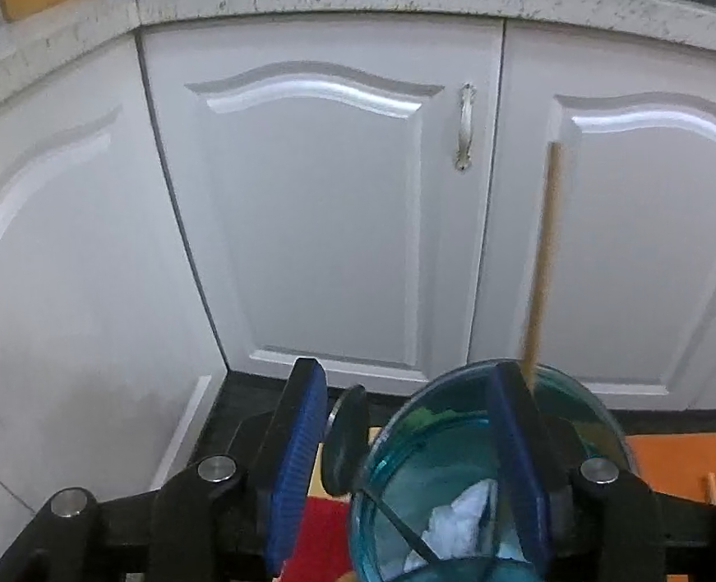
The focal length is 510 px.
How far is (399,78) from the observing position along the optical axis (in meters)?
0.529

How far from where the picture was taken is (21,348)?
1.445 ft

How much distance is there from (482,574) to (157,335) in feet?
2.103

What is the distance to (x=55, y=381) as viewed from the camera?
49.7 centimetres

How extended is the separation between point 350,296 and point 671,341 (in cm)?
52.6

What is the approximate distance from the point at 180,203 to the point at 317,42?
332 millimetres

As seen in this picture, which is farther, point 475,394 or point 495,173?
point 495,173

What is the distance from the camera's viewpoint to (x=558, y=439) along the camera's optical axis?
0.091m

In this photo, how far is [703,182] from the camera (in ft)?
1.700

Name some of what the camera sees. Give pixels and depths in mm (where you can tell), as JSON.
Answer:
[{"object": "wooden chopstick", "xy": [541, 261]}, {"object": "blue-rimmed cup", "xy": [461, 533], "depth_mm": 210}]

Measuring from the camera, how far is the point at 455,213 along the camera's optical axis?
636mm

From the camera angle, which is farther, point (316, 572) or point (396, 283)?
point (396, 283)

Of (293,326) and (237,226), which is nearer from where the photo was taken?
(237,226)

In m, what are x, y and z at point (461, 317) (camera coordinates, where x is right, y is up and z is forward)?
(0.156, -0.041, 0.757)

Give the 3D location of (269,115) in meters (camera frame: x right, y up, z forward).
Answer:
(-0.113, 0.214, 0.593)

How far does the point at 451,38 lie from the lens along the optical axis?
1.586ft

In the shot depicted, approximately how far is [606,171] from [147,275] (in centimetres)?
62.6

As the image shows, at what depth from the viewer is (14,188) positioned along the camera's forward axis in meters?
0.407
